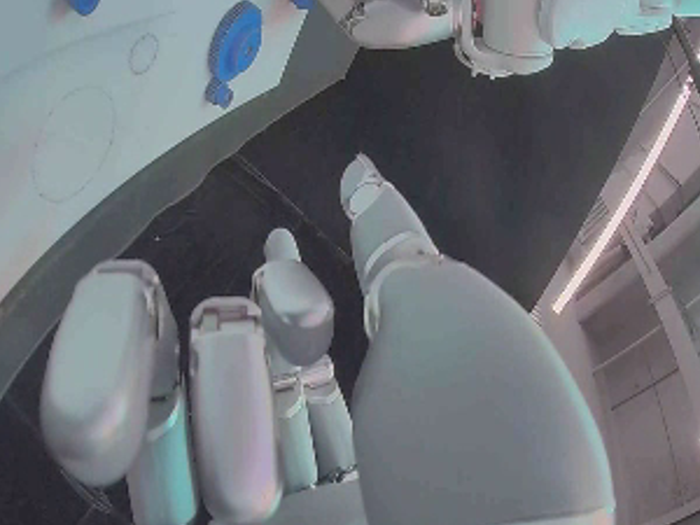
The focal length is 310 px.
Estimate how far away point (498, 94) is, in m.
0.969
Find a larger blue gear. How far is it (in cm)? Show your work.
Location: (236, 38)
Edge pixels: (219, 77), (254, 6)
Size in the image = √((254 − 219)² + (77 − 6)²) = 79 px
True size ≈ 5.8 cm
Distance from the camera = focal length × true size / size in the image = 310 × 5.8 / 79 = 22.8 cm
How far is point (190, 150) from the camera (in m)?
0.279
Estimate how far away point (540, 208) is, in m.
1.127
